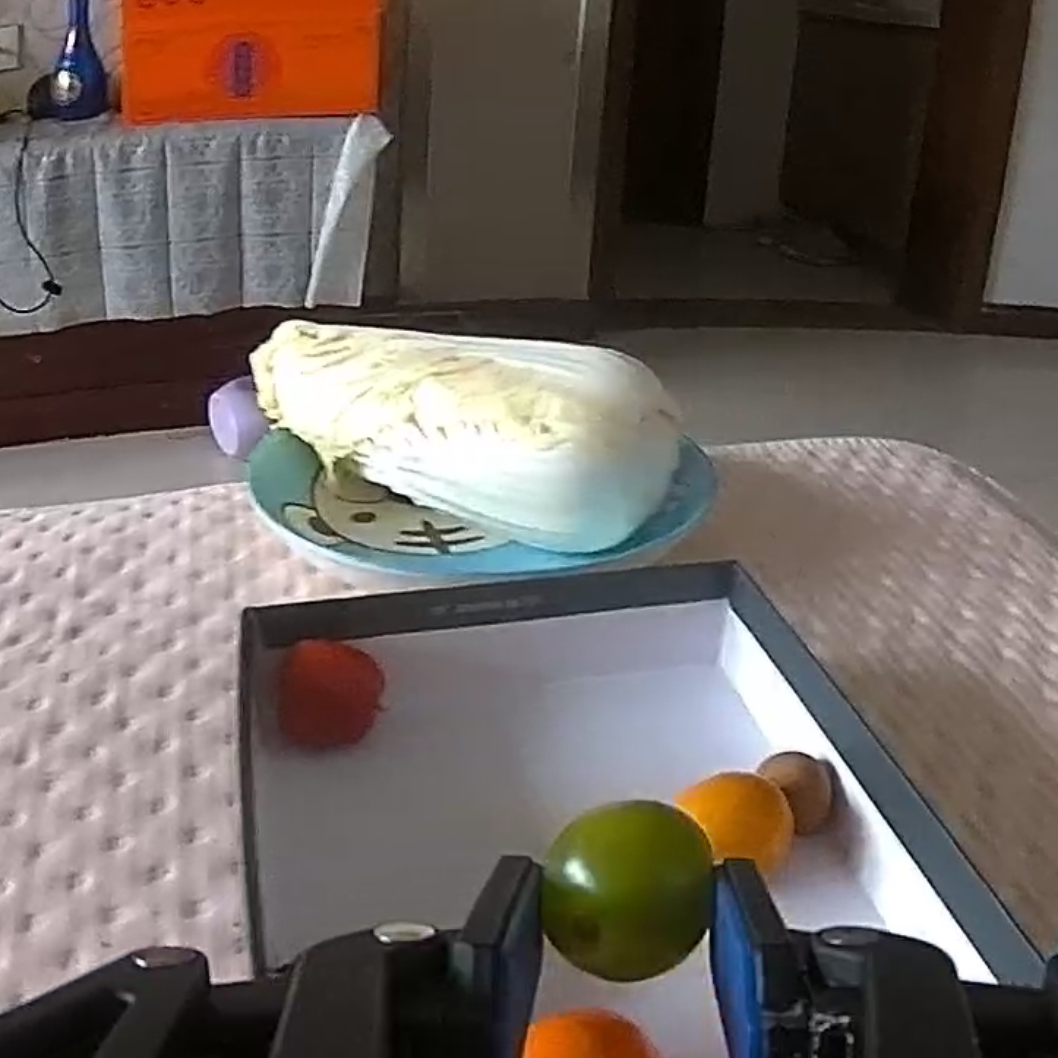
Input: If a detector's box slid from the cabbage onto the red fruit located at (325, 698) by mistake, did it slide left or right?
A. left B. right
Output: A.
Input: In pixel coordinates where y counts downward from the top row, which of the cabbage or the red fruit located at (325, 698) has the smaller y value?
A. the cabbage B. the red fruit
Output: A.
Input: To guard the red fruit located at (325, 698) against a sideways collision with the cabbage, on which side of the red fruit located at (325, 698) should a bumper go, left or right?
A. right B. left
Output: A.
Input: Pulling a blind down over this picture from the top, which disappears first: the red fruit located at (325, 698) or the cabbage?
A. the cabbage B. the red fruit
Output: A.
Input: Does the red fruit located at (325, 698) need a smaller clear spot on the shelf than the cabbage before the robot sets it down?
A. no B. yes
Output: B.
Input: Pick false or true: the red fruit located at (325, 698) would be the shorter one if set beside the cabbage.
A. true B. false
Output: A.
